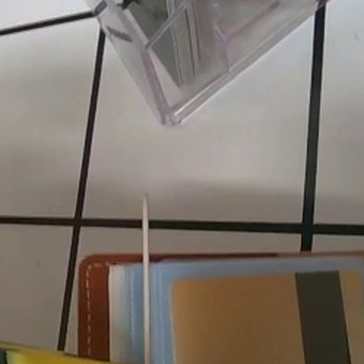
What depth does the camera see the spot at pixel column 192, row 110 at (centimetres)?

23.6

What is the distance between the camera and the spot at pixel column 142, row 190 (centimetres)?

23.8

Of the two, the spot at pixel column 152, row 145 and the spot at pixel column 182, row 8, which is closest to the camera?

spot at pixel column 182, row 8

